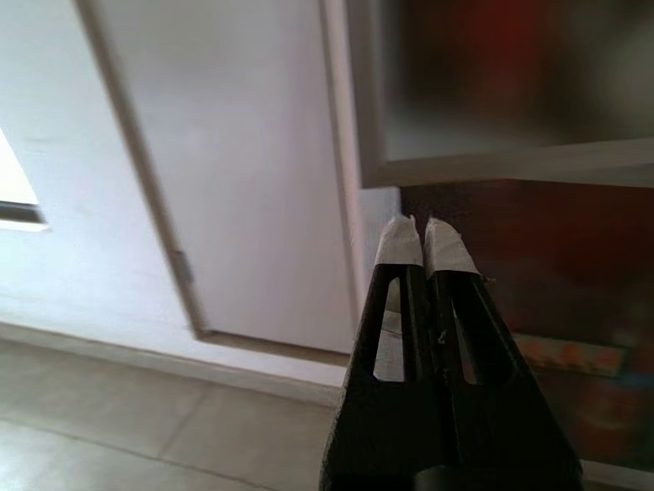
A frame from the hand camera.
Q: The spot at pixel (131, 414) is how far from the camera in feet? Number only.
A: 5.2
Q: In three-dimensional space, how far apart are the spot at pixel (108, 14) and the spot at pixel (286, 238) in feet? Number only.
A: 2.0
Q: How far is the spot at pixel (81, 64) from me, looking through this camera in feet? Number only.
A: 3.8
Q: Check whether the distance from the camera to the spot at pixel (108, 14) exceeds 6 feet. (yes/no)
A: no
